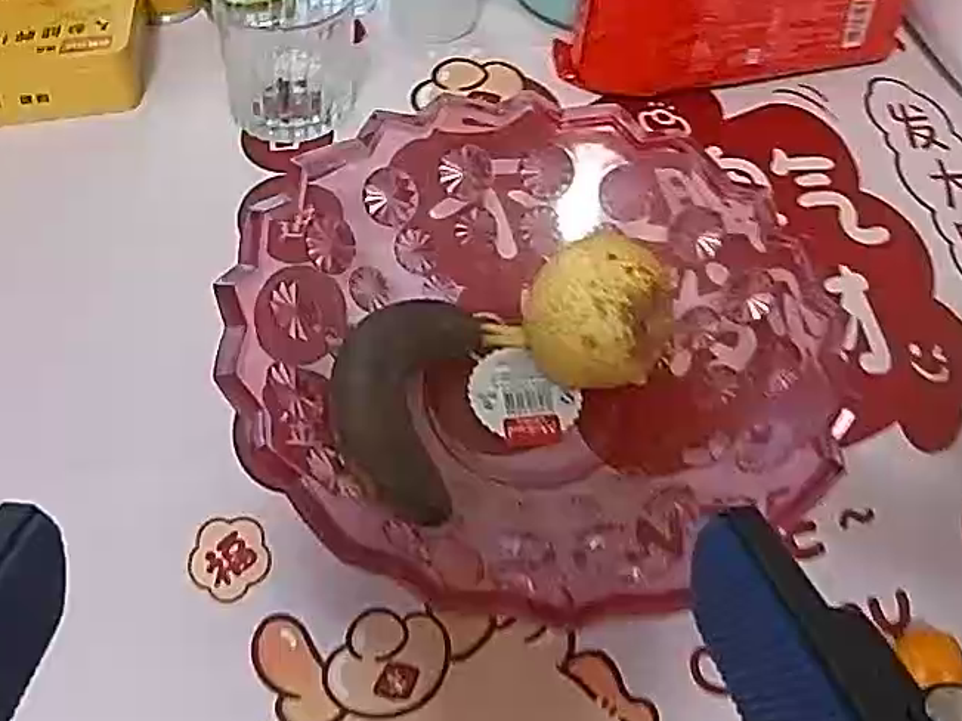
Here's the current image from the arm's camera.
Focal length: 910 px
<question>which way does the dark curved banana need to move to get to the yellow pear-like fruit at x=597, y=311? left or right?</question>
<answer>right</answer>
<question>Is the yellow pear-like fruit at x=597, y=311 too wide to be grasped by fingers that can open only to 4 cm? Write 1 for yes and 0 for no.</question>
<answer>1</answer>
